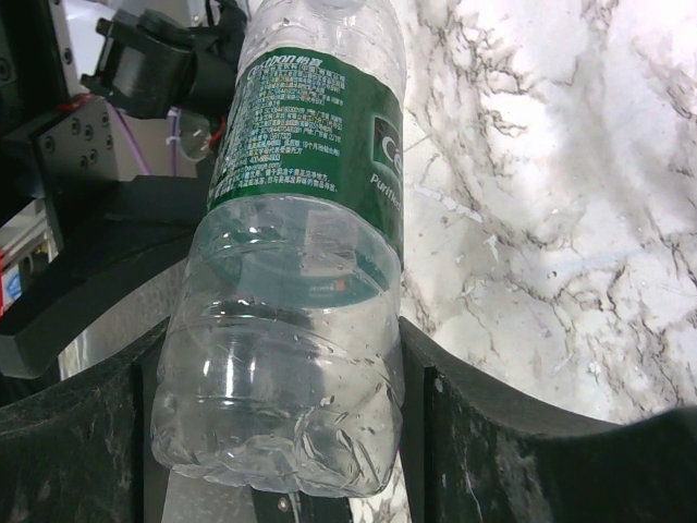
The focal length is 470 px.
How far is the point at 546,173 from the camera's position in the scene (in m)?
0.32

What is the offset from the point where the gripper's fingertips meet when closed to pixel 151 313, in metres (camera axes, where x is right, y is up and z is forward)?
(-0.237, -0.048, 0.449)

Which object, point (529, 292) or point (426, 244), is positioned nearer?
point (529, 292)

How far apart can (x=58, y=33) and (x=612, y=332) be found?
317 mm

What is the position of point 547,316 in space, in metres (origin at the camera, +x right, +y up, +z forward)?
(0.127, -0.035, 0.315)

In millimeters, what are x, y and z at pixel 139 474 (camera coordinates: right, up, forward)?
(-44, -45, 96)

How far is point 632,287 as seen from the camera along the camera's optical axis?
0.943 feet

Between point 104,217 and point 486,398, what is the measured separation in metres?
0.16

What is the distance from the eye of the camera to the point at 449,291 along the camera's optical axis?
1.163 feet

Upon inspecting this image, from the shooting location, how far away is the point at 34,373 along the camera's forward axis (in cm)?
13.8

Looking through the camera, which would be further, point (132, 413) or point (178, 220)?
point (178, 220)

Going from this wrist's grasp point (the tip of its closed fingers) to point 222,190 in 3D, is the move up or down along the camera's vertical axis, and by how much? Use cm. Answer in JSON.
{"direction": "up", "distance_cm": 3.8}

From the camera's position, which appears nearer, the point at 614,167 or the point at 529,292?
the point at 614,167

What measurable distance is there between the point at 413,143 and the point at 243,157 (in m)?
0.27

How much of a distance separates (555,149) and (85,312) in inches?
11.28

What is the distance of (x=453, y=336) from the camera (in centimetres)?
35.2

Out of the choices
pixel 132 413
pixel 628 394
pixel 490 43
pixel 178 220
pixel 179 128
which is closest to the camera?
pixel 132 413

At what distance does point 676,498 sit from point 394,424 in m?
0.07

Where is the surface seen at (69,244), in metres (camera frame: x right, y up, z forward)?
(-0.102, 0.006, 0.163)

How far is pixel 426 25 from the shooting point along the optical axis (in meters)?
0.37

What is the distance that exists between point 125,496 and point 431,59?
357mm

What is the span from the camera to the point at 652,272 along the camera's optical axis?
0.925 feet

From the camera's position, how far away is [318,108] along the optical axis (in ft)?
0.42

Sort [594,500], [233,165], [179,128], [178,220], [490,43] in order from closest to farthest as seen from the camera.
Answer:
[594,500], [233,165], [178,220], [490,43], [179,128]

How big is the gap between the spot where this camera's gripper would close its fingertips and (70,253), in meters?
0.08

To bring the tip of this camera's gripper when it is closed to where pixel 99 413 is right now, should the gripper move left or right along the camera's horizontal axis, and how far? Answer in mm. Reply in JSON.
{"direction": "left", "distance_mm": 23}

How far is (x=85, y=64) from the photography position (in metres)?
0.38
